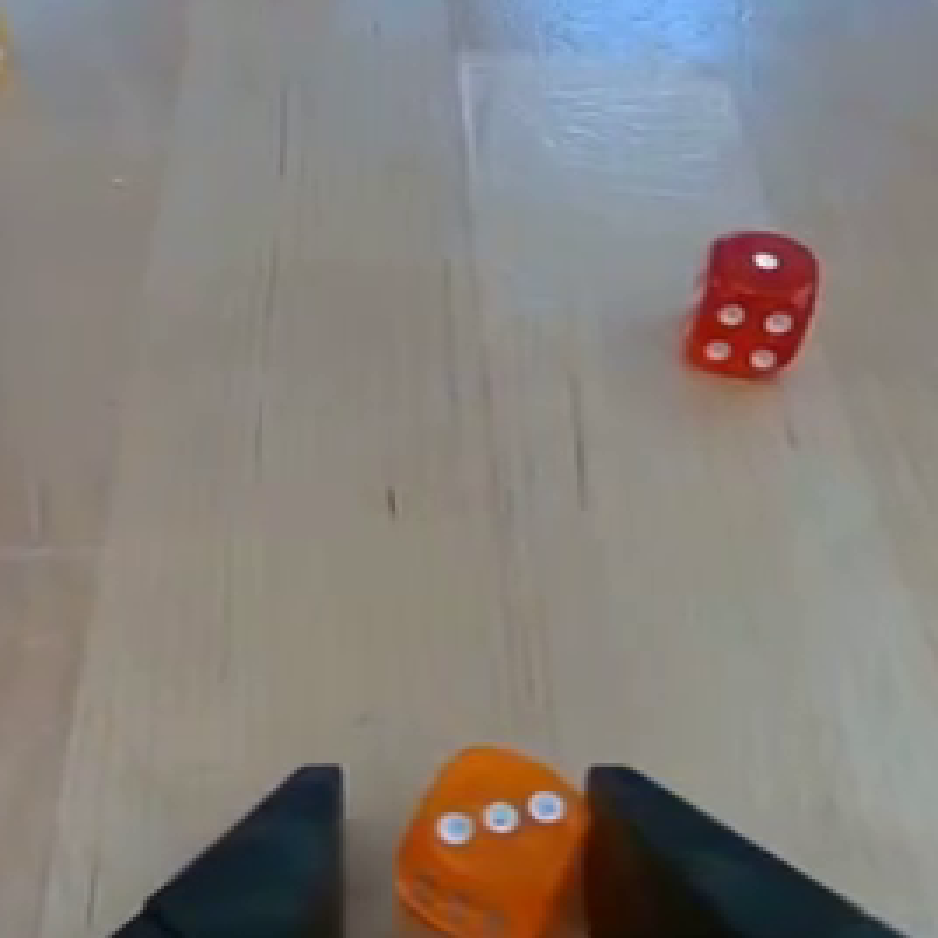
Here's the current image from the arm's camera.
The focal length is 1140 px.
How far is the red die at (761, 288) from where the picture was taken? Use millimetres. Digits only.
137
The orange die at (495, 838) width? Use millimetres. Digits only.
14
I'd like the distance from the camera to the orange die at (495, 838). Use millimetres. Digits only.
96
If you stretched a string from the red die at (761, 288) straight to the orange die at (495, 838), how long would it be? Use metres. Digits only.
0.08
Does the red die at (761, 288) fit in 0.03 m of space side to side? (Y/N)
Y.
